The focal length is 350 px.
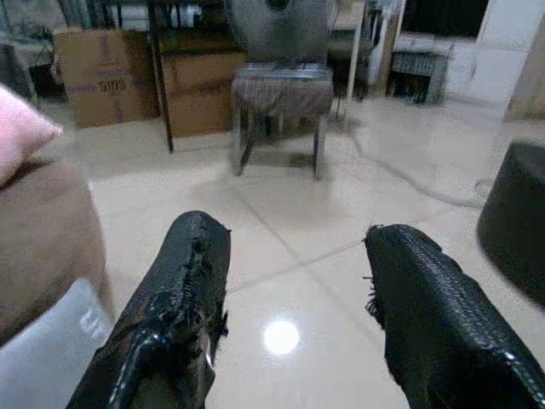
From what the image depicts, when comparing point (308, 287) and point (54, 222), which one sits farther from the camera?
point (308, 287)

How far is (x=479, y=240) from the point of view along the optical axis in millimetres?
1140

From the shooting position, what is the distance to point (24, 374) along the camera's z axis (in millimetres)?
378

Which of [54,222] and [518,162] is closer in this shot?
[54,222]

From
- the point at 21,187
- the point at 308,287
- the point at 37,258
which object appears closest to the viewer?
the point at 37,258

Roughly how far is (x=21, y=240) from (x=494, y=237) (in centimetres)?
118.2

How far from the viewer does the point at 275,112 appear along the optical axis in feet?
4.515

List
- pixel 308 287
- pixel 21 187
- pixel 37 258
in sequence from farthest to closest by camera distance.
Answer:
pixel 308 287, pixel 21 187, pixel 37 258

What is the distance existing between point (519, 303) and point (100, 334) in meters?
1.008

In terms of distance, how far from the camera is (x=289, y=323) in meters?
0.867

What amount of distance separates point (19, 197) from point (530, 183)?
116.7 cm

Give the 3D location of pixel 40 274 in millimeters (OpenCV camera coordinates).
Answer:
(-324, 103, 490)

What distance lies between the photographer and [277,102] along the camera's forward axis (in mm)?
1358

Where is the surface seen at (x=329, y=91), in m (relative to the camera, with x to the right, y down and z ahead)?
(0.225, -0.426, 1.343)

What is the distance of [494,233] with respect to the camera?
105.9cm

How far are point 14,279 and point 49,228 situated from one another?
0.353 feet

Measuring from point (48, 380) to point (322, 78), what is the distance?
127.9 centimetres

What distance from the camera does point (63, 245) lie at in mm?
547

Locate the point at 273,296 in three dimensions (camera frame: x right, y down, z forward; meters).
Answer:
(0.007, 0.257, 0.938)

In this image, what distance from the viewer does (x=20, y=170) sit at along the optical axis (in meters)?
0.684

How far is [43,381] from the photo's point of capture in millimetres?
384

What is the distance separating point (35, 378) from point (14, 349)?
4.0 cm

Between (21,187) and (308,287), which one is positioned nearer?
(21,187)
